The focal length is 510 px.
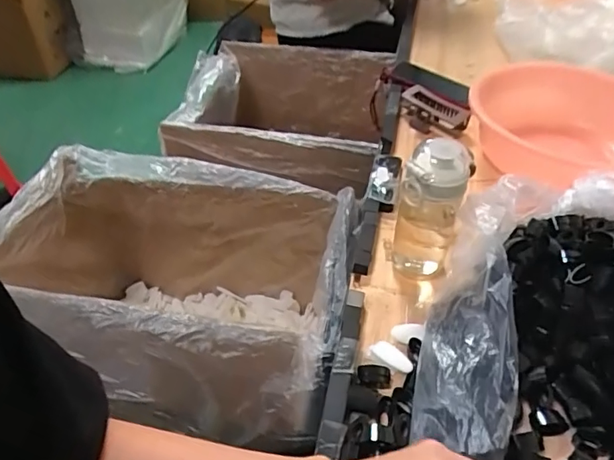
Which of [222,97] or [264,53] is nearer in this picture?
[222,97]

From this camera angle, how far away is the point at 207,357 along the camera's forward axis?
0.649 meters

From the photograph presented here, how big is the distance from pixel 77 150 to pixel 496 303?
2.733ft

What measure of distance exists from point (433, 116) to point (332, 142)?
0.676ft

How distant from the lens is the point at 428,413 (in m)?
0.462

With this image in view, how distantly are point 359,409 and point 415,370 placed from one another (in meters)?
0.072

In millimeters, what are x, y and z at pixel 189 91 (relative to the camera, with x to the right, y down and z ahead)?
(-295, -349, 1276)

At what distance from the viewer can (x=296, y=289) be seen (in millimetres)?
1107

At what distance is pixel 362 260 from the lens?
658 mm

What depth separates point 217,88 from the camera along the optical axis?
1.222 metres

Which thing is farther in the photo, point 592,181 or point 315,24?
point 315,24

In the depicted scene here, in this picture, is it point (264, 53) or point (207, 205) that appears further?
point (264, 53)

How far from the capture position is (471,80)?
3.565 ft

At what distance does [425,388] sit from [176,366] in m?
0.342

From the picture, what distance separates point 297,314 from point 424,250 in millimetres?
529

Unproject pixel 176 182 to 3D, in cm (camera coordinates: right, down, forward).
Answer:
(-24.0, -8.7, 92.9)

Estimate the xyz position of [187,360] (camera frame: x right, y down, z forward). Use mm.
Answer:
(-155, 170, 658)

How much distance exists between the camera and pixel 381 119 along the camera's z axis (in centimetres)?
122.6

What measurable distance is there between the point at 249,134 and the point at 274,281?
0.318m

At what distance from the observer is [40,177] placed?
930 millimetres

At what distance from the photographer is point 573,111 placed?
0.888 metres

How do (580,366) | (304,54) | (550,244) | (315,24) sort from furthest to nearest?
(315,24)
(304,54)
(550,244)
(580,366)

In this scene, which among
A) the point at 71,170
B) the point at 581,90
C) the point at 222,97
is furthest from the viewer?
the point at 222,97
